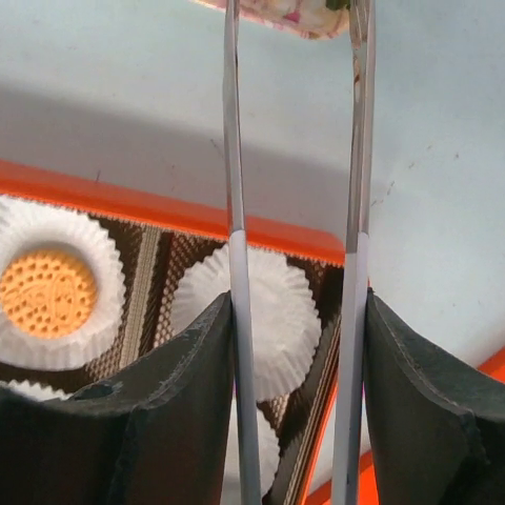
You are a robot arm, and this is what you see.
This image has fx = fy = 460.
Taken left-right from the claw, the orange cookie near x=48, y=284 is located 13.3 cm to the left.
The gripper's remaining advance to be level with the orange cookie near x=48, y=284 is 5.6 cm.
